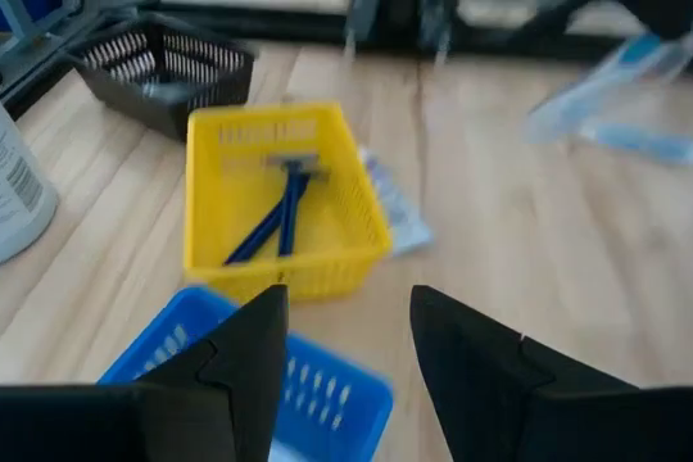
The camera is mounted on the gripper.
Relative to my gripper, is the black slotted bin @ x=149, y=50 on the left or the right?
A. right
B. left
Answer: B.
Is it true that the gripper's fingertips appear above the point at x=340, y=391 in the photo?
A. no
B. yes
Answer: B.
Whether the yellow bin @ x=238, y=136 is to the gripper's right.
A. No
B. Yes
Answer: A.
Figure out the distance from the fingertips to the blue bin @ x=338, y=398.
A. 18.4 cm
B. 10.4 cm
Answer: B.
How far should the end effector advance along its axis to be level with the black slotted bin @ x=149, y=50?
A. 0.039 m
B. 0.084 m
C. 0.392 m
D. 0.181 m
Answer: C.
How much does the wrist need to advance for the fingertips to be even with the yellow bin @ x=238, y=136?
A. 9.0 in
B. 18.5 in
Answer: A.
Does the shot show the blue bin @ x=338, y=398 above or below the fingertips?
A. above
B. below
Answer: B.
